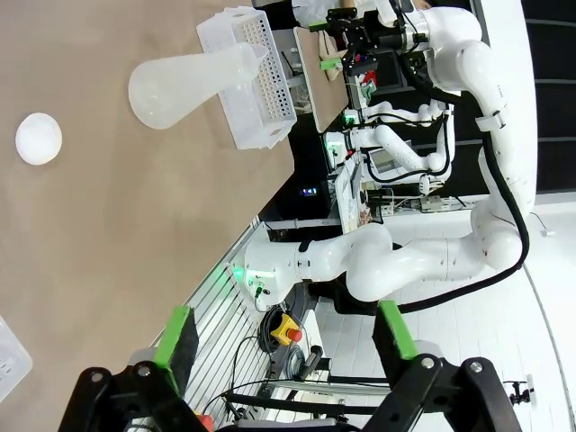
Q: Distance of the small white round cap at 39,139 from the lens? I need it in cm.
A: 25.1 centimeters.
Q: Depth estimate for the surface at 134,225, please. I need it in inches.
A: 15.2 inches.
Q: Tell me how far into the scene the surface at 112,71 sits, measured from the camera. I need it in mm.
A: 351 millimeters.
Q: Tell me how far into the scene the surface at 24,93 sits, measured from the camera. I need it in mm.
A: 234 millimeters.
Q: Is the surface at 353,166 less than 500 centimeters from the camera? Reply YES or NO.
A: YES.
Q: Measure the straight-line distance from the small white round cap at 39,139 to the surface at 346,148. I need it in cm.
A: 177.1 centimeters.
